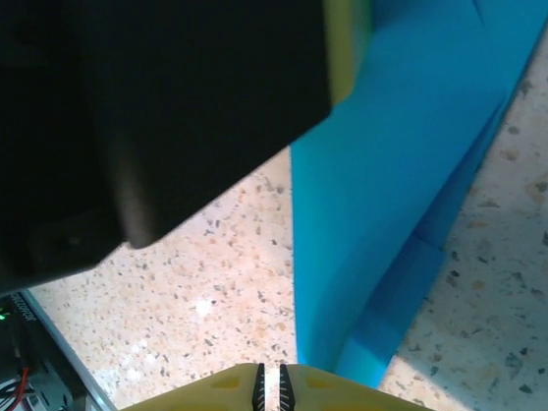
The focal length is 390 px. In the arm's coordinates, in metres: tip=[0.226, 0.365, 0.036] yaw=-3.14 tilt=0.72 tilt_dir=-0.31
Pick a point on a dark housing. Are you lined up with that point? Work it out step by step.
Dark housing: at (128, 118)
Spot straight below the gripper: (330, 340)
Offset right in the picture ≈ 0.009 m, after correcting for the viewing angle (in raw pixels, the point is left of the landing spot)
Offset up in the picture ≈ 0.059 m
Picture right, in the arm's axes = (cos(yaw), sin(yaw)) = (cos(-3.14), sin(-3.14)) = (-1.000, -0.002)
Picture up, in the arm's axes = (-sin(yaw), cos(yaw)) = (0.002, -1.000)
Move = offset right × picture right + offset up × picture up = 0.009 × (-1.000, -0.002) + 0.059 × (0.002, -1.000) = (-0.009, -0.059) m
Target = tip + move = (0.226, 0.365) + (-0.009, -0.059) = (0.217, 0.306) m
Distance to move = √((-0.009)² + (-0.059)²) = 0.060 m
Lined up (within 0.02 m)? 0.060 ≥ 0.02, so no
